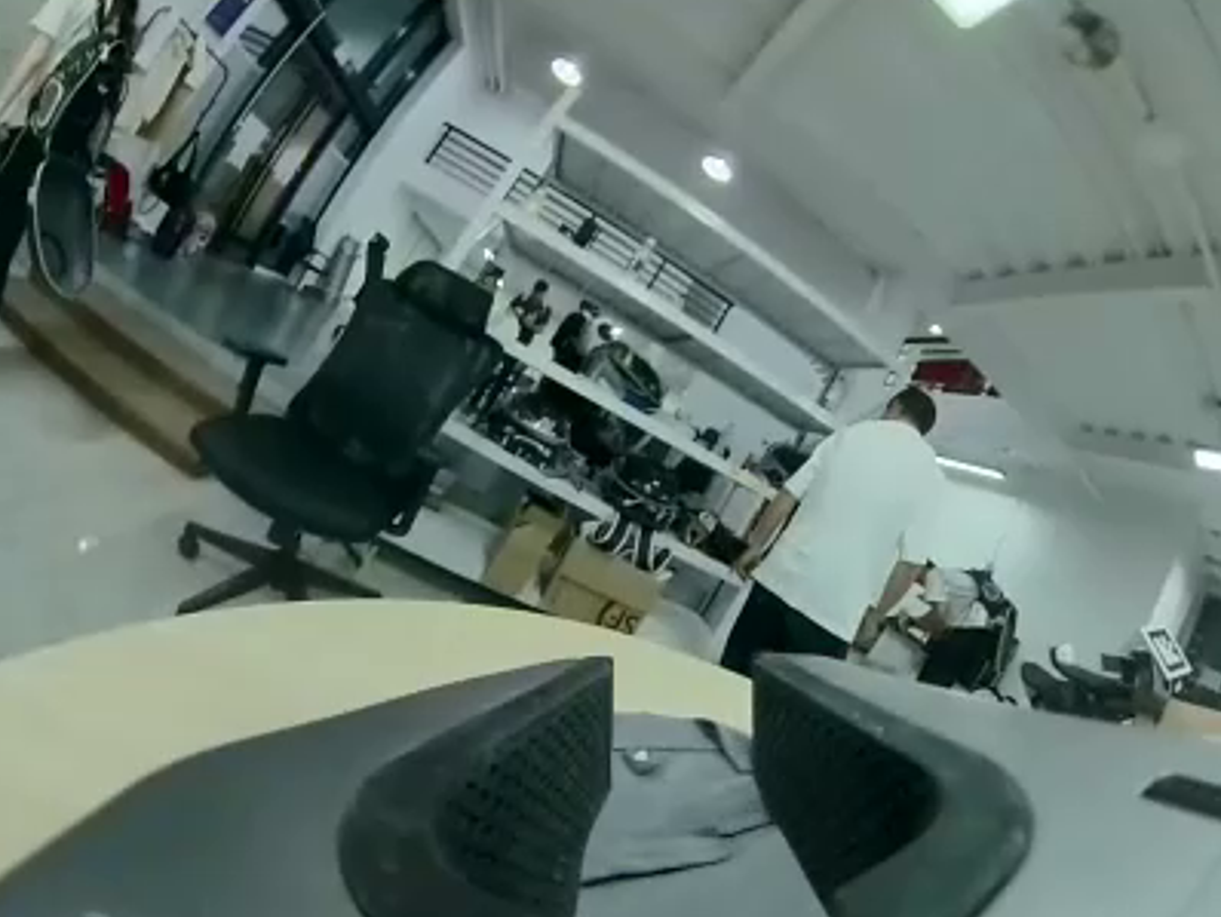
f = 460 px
(1) I'm about to grab the shirt at (869, 486). How wide is it? I need it in meters.
Solution: 0.46
(2) Let me know the depth of the shirt at (869, 486). I need it in meters.
Solution: 1.44
